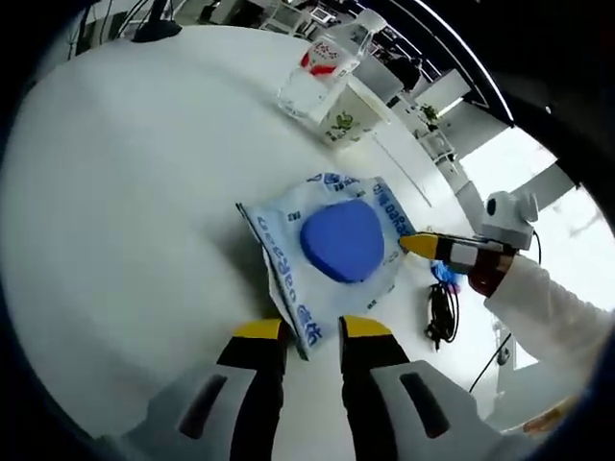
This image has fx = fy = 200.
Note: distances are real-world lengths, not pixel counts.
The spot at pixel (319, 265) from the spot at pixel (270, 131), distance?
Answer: About 14.9 centimeters apart.
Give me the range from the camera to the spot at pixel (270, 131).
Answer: Its depth is about 19.7 centimeters.
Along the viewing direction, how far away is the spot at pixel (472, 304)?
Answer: The camera is 43.7 centimeters from the spot at pixel (472, 304).
